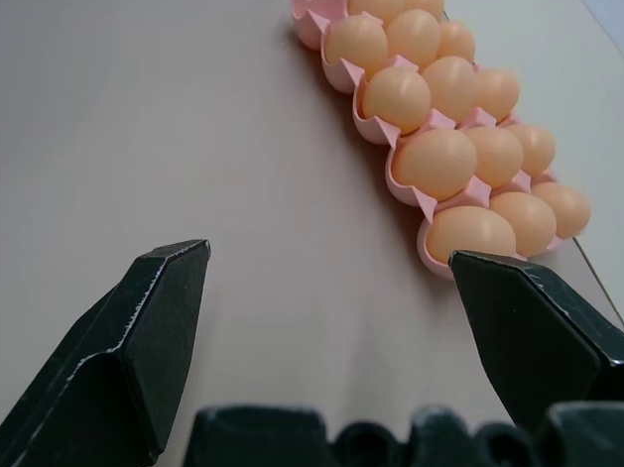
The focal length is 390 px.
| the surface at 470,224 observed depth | 20.4 centimeters |
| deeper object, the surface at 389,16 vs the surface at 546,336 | The surface at 389,16 |
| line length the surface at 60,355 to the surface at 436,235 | 18.2 centimeters |
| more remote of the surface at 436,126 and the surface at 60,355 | The surface at 436,126 |
